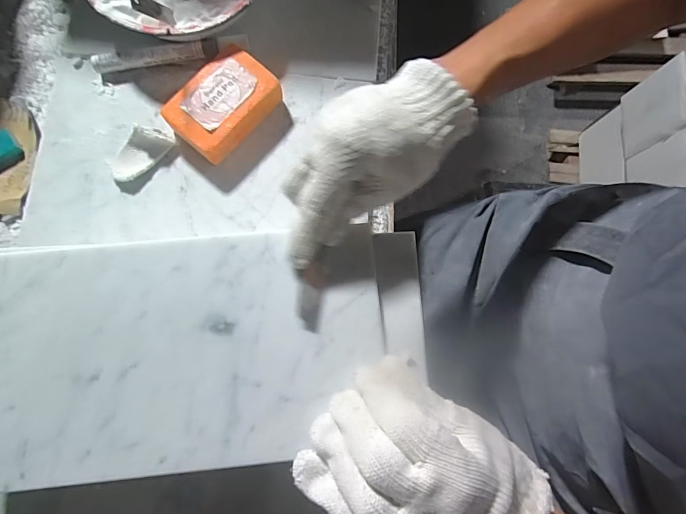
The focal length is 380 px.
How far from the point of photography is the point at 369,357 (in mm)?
259

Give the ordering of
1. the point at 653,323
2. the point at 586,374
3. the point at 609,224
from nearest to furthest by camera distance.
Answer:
the point at 653,323 < the point at 586,374 < the point at 609,224

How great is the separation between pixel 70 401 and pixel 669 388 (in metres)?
0.341

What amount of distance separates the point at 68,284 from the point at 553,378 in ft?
1.186

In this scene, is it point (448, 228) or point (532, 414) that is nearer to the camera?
point (532, 414)

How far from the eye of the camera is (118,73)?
365 millimetres

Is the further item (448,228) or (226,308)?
(448,228)

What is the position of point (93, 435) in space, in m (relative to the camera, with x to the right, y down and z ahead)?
(-0.158, 0.113, 0.240)

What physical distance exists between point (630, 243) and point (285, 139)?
0.281 meters

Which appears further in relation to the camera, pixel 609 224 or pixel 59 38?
pixel 59 38

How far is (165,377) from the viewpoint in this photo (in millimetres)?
250

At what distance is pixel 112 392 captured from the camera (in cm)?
24.6

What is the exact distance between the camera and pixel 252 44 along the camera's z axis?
0.369 meters

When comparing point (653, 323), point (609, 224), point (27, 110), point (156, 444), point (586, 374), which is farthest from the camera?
point (27, 110)

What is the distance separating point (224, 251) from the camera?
267mm

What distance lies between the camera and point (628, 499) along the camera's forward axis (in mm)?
275

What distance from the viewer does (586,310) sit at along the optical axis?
0.945 feet

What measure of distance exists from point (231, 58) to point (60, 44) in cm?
19.3

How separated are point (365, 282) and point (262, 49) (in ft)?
0.846

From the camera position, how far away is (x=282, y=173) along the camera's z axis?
0.353 metres

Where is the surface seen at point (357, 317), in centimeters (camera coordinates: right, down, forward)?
(1.0, 4.1, 26.3)

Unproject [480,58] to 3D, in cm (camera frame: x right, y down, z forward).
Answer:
(8.8, -12.7, 24.8)

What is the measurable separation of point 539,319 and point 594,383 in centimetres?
6.0
